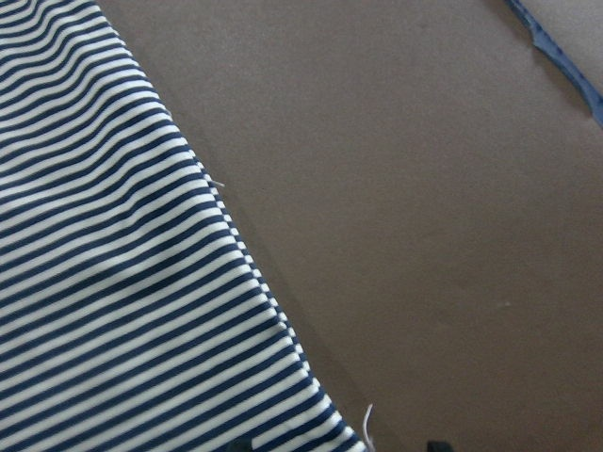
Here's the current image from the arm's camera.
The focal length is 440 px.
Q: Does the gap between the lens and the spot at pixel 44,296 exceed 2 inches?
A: Yes.
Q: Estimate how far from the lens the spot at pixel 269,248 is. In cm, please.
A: ~17.1 centimeters.
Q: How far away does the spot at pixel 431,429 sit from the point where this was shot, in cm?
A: ~15.4 centimeters.
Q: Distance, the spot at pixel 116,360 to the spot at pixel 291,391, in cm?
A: ~6.2 centimeters.
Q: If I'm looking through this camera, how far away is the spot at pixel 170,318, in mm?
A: ~156 millimeters.
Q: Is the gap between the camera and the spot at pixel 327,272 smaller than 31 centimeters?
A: Yes.
